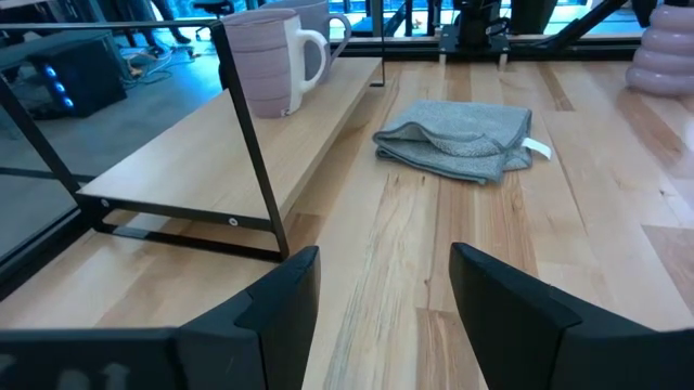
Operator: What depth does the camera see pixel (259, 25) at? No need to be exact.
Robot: 0.34 metres.
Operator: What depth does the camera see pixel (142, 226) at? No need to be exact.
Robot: 0.34 metres.
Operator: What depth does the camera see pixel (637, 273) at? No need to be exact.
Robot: 0.25 metres.
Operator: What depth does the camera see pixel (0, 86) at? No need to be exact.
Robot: 0.26 metres.
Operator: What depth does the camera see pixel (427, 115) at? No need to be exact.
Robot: 0.44 metres.
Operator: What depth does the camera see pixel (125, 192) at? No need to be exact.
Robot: 0.31 metres.
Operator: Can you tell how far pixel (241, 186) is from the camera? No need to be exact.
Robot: 0.30 metres.
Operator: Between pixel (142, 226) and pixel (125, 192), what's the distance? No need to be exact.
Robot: 0.05 metres.
